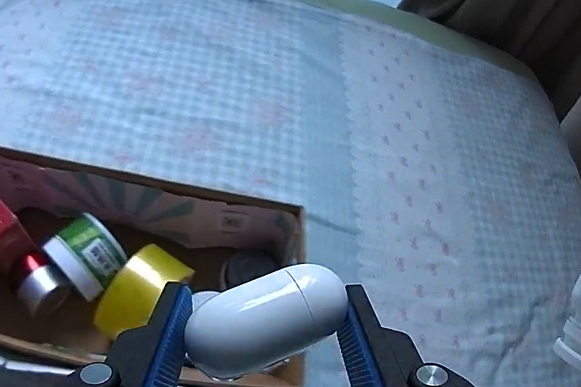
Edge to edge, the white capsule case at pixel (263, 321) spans 2.2 centimeters.
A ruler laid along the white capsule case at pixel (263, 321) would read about 4.4 centimeters.
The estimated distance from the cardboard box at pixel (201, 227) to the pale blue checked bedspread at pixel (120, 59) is 29.2 centimeters.
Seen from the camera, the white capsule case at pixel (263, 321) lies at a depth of 10.4 centimeters.
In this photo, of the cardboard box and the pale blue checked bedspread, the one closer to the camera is the cardboard box.
